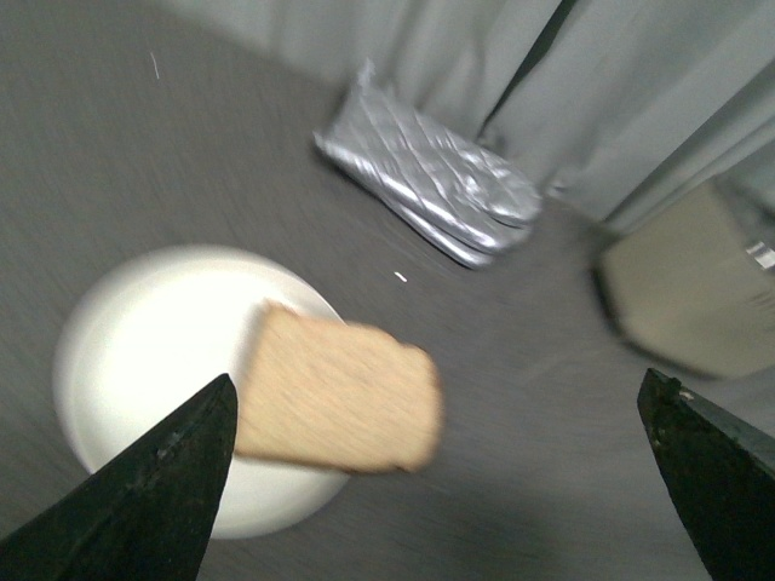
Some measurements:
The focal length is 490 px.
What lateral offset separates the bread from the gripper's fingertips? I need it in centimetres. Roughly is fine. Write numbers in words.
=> Four centimetres left
